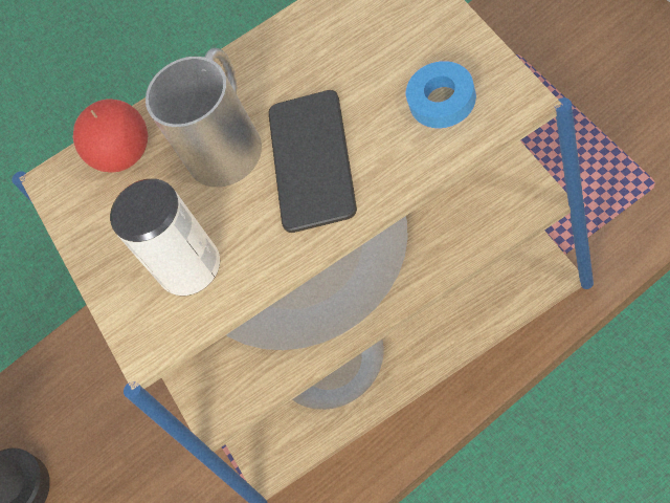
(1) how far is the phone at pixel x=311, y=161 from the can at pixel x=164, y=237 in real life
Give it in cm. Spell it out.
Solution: twenty centimetres
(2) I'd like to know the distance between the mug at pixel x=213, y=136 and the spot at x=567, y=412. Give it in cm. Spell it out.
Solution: one hundred twenty-one centimetres
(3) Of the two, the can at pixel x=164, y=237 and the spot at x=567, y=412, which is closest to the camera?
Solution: the can at pixel x=164, y=237
